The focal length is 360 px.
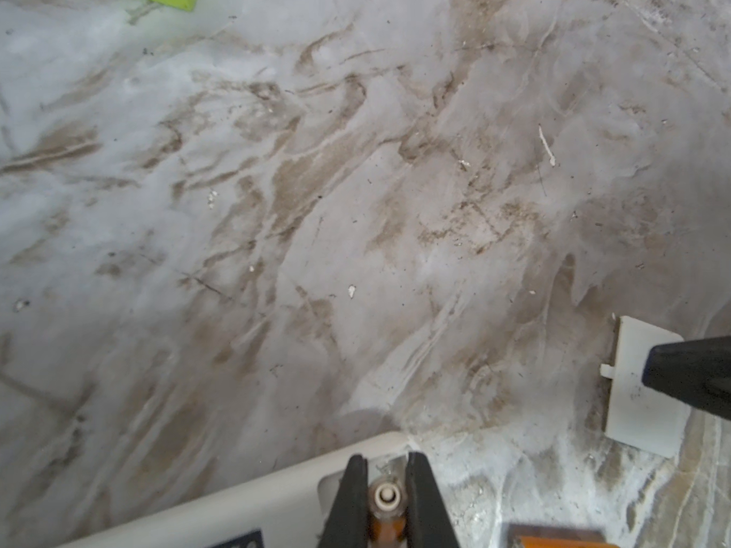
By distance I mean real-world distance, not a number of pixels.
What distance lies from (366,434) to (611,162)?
0.16 meters

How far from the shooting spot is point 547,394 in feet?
0.47

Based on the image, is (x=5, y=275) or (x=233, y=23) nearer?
(x=5, y=275)

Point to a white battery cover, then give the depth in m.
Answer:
[637,407], 0.142 m

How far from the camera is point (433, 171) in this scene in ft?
0.49

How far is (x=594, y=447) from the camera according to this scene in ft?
0.47

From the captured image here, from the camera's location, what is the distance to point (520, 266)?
149mm

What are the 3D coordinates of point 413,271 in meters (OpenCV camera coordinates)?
(0.019, -0.001, 0.141)

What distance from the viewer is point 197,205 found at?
0.13 metres

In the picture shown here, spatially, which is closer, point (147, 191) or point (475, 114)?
point (147, 191)

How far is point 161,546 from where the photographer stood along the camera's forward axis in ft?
0.32

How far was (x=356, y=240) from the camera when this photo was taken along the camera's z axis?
0.14m

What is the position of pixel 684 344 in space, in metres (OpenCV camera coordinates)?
(0.089, 0.018, 0.096)

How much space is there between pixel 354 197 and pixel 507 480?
116mm

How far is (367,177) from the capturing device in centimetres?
14.4

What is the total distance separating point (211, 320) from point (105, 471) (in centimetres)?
5.1

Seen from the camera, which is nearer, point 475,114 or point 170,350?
point 170,350

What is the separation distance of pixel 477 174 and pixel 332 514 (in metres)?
0.13

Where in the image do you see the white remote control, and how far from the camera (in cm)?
(210, 513), 10.3 cm
